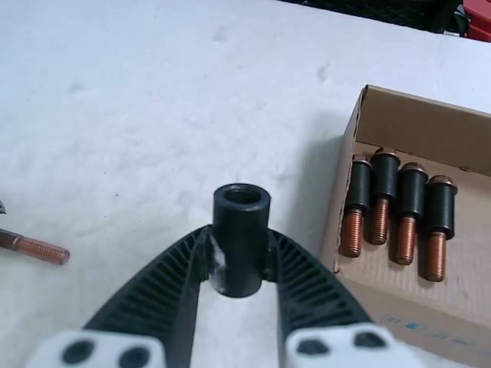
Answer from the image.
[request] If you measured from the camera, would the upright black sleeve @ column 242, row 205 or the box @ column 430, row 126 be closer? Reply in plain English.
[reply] It's the upright black sleeve.
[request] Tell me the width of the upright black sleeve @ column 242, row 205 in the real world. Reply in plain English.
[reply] Maybe 21 millimeters.
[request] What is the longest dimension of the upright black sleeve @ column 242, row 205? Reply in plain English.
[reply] It's 42 millimeters long.
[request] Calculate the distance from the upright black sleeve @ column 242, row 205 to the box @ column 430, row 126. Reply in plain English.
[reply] About 187 millimeters.
